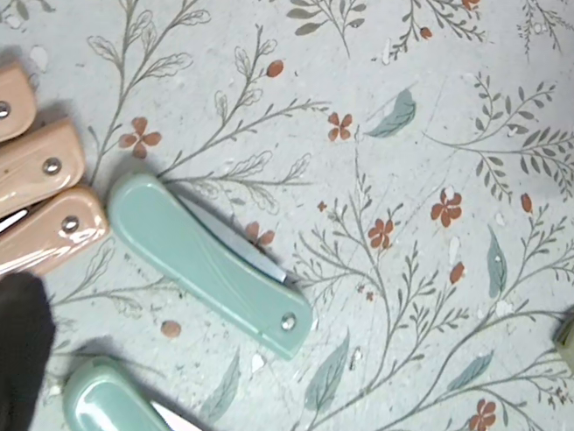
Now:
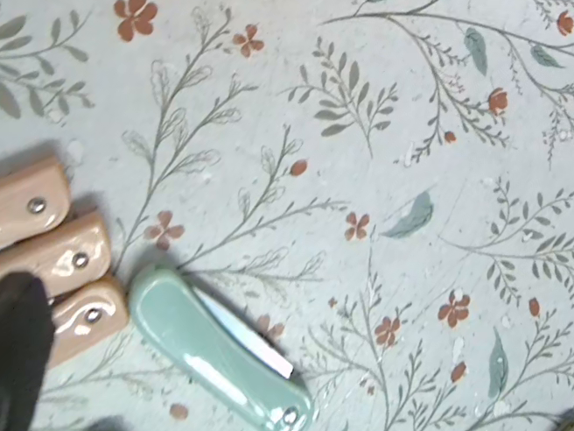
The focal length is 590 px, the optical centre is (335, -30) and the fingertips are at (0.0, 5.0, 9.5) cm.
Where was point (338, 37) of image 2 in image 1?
out of view
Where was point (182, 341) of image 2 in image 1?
[169, 252]
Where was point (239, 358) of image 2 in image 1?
[231, 267]
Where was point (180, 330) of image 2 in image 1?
[166, 241]
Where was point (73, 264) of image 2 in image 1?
[45, 172]
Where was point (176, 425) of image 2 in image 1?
[169, 343]
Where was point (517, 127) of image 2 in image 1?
[492, 21]
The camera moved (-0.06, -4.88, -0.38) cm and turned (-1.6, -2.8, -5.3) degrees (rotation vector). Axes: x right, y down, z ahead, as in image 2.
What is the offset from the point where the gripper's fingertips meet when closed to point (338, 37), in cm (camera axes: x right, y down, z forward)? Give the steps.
In image 1: out of view, so can't triangulate
Depth ≈ 25.2 cm
Right of the camera ≈ 0.1 cm
Down from the camera ≈ 2.7 cm
Offset = (right, down, depth) − fingertips = (0.1, 2.7, 25.2) − (0.0, 5.0, 9.5) = (0.1, -2.3, 15.7) cm
If I closed now, would that point be between the fingertips? no
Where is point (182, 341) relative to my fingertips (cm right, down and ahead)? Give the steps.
In image 1: (169, 252)
Lens distortion: small
Without the rotation = (169, 252) rotated by (1.6, 2.8, 5.3) degrees = (178, 214)
Shift in y = 214 − 341 = -127 px
Pixels from centre = 214 − (-30) = 244 px
Depth = (focal length × move down − pixels from centre × move ahead) ÷ shift = (590 × (-4.88) − 244 × (-0.38)) ÷ (-127) = (-2879.2 − (-92.72)) ÷ (-127) = -2786.48 ÷ (-127) = 21.9 cm
Right of the camera ≈ -5.7 cm
Down from the camera ≈ 12.9 cm
Offset = (right, down, depth) − fingertips = (-5.7, 12.9, 21.9) − (0.0, 5.0, 9.5) = (-5.7, 7.9, 12.4) cm
If I closed now, would that point be between the fingertips? no
